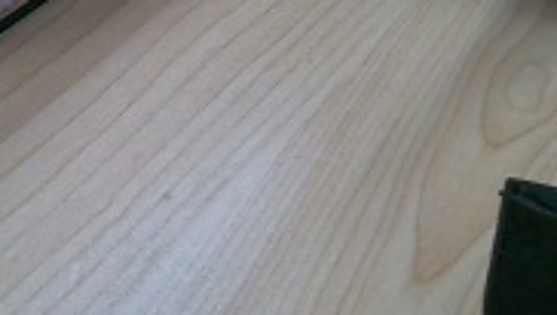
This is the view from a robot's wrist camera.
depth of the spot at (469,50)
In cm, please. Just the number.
24

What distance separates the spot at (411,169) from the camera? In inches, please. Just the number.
8

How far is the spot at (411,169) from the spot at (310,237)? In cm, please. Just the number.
4

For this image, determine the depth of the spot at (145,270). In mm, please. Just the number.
163

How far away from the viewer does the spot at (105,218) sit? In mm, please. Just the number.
168

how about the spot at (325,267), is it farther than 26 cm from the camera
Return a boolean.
false

